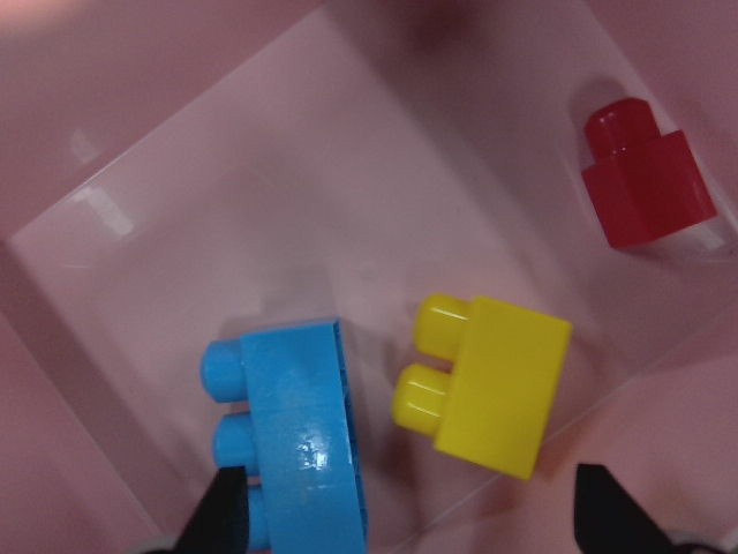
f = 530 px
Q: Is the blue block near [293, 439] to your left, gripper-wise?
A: yep
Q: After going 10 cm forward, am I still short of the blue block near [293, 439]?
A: nope
